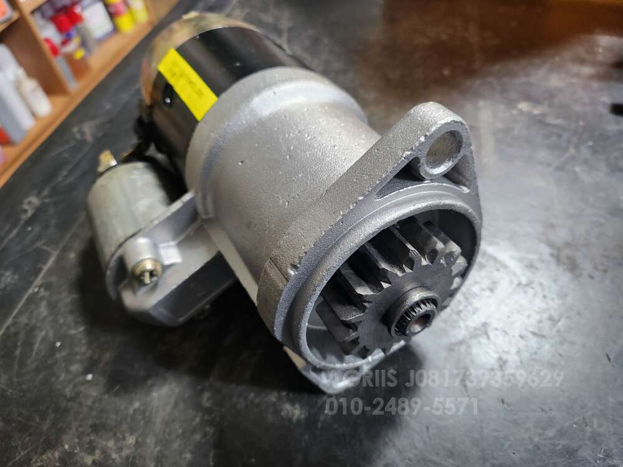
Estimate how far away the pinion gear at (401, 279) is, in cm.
14.0
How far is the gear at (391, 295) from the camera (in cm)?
14.0
